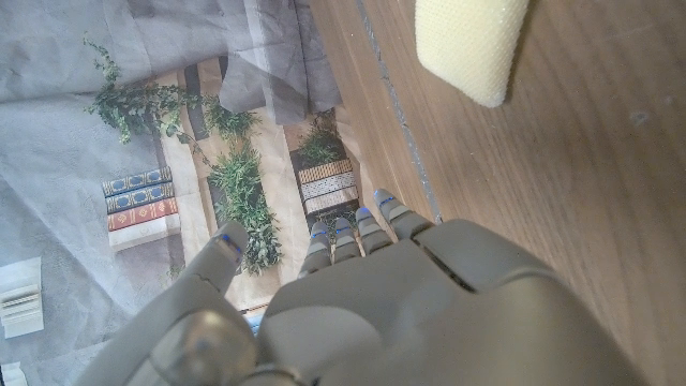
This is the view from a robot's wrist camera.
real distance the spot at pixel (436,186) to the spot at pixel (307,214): 31.8 centimeters
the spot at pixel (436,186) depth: 26.1 centimeters
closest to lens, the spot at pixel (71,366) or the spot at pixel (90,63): The spot at pixel (71,366)
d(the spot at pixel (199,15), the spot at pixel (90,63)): 27.2 centimeters
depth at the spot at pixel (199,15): 56.5 centimeters
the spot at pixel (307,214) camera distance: 52.2 centimeters
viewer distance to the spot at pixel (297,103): 54.7 centimeters
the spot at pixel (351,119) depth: 52.8 centimeters
